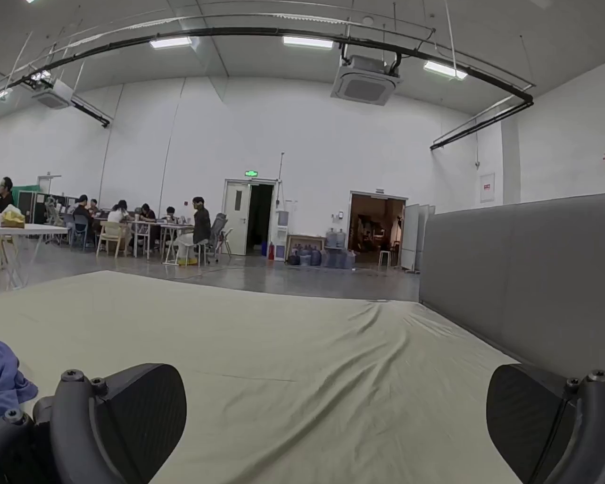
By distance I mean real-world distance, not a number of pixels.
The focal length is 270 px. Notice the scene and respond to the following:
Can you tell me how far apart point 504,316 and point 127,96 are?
1027.6 cm

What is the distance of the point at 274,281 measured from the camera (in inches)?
176.06

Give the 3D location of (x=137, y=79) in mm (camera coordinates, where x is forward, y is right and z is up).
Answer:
(6647, -5524, 5125)

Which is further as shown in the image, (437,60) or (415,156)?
(415,156)

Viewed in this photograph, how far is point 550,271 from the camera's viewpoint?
1.677ft

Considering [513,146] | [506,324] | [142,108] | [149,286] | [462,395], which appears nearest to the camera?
[462,395]

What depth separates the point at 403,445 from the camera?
0.353 metres

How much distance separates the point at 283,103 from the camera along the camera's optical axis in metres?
7.011

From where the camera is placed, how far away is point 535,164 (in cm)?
519.7

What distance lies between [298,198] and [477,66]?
224.87 inches

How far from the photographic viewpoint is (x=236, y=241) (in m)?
7.190

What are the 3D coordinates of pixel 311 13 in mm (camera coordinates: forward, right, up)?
(4113, 27, 4565)

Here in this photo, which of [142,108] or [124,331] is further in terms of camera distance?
[142,108]

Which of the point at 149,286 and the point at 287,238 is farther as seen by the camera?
the point at 287,238

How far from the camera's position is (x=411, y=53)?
315.6 cm

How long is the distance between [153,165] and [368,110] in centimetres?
649.8

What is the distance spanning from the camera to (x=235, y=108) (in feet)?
22.926

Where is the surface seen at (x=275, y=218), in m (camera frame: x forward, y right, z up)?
(7.067, -0.728, 0.613)

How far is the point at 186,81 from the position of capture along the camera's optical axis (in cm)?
689.0

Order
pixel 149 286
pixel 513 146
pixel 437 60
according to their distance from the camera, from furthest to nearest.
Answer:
pixel 513 146 > pixel 437 60 > pixel 149 286

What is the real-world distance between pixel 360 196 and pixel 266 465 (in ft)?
24.362

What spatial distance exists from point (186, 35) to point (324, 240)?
5.444m

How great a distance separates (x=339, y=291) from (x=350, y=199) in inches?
142.65
